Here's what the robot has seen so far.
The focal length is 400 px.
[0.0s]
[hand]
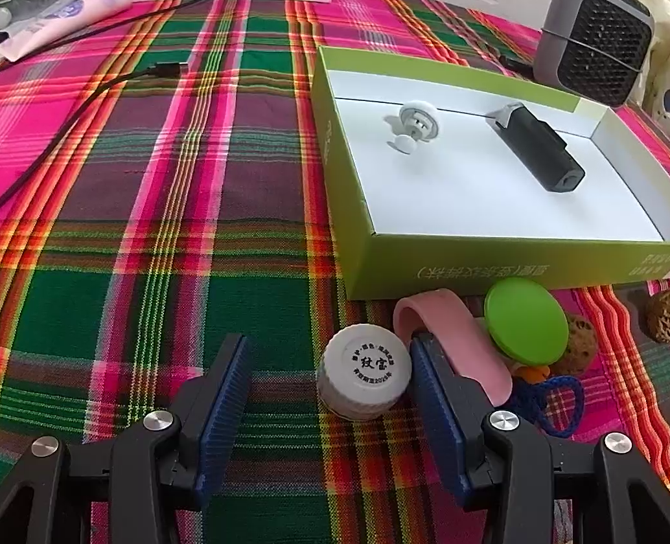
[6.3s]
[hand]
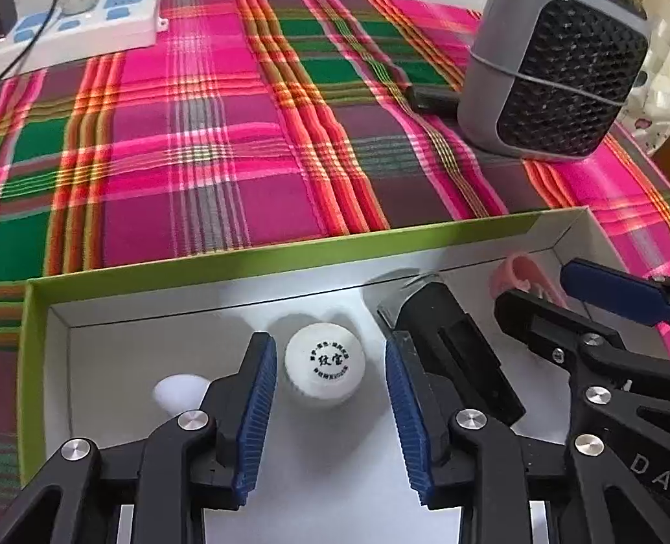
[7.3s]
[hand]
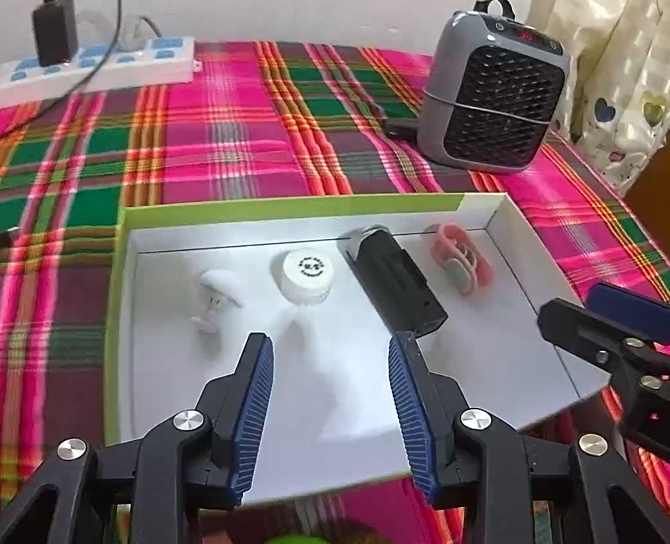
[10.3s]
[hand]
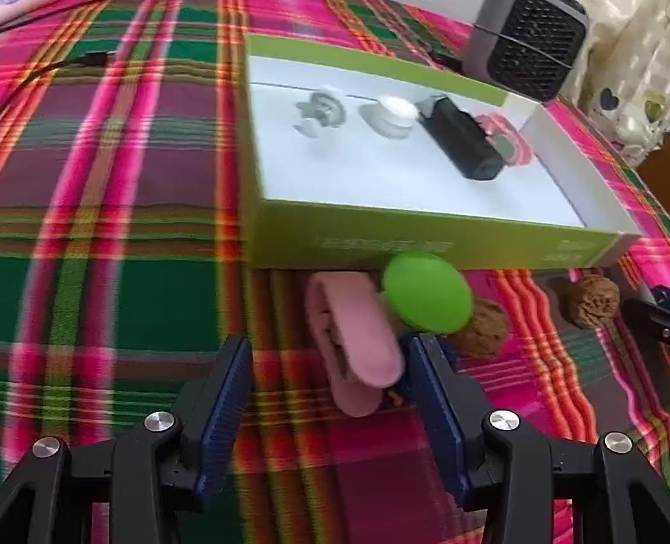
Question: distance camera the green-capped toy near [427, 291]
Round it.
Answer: From the lens, the green-capped toy near [427, 291] is about 5 inches away.

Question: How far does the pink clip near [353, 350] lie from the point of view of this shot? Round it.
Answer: In camera coordinates, the pink clip near [353, 350] has a depth of 5 inches.

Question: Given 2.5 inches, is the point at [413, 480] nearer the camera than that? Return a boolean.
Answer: false

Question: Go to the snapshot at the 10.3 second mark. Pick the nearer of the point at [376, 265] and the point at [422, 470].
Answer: For the point at [376, 265] versus the point at [422, 470], closer to the camera is the point at [422, 470].

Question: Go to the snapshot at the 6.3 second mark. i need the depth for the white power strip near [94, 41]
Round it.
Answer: The white power strip near [94, 41] sits 9 inches from the camera.

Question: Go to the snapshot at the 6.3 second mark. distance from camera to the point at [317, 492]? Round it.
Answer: The camera sees the point at [317, 492] at a depth of 5 inches.

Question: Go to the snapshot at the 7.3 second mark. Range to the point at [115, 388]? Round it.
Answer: Measured from the camera, the point at [115, 388] is 5 inches away.

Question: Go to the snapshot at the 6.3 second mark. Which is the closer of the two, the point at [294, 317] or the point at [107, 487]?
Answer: Measured from the camera, the closer of the point at [294, 317] and the point at [107, 487] is the point at [107, 487].

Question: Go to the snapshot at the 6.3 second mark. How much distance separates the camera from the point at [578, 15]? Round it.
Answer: The point at [578, 15] sits 6 inches from the camera.

